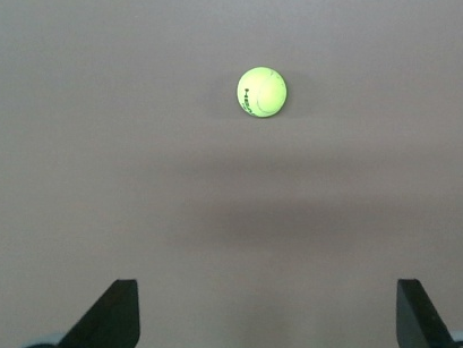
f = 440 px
### teleop here, will the tennis ball fit between the pads at 2 inches open?
A: No
B: Yes
A: No

